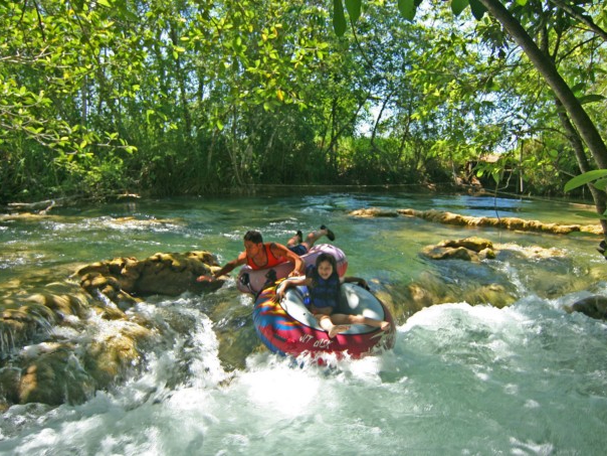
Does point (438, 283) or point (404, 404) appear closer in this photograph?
point (404, 404)

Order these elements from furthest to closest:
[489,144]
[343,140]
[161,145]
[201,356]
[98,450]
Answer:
[343,140] > [161,145] > [201,356] > [489,144] > [98,450]

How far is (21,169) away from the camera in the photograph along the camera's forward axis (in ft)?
36.1

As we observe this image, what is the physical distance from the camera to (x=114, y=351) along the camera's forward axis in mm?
4125

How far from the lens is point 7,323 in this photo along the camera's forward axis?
3.86m

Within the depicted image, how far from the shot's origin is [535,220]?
38.1 ft

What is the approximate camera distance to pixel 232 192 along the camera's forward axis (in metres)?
17.4

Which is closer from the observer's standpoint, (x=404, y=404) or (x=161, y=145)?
(x=404, y=404)

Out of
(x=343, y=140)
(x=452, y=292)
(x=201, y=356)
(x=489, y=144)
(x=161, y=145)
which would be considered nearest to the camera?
(x=489, y=144)

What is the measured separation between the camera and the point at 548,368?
4432 millimetres

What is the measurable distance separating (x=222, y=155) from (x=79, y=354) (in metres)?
14.0

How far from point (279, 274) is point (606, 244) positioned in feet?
11.2

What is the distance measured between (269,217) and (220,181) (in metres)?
5.99

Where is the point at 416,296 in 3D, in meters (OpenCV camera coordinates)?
(1.51, 0.91, 6.19)

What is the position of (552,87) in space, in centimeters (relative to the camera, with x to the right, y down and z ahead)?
(161, -91, 300)

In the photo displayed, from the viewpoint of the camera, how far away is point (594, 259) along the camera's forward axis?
7.90 metres

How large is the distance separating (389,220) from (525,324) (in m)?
6.83

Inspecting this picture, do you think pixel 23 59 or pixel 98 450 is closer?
pixel 98 450

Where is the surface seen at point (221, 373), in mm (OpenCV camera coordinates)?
(-751, 1337, 4263)

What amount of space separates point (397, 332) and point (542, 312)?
205cm

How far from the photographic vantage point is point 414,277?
6.82 m

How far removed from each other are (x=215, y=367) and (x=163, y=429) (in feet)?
3.13

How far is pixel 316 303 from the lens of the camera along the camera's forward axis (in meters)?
4.84
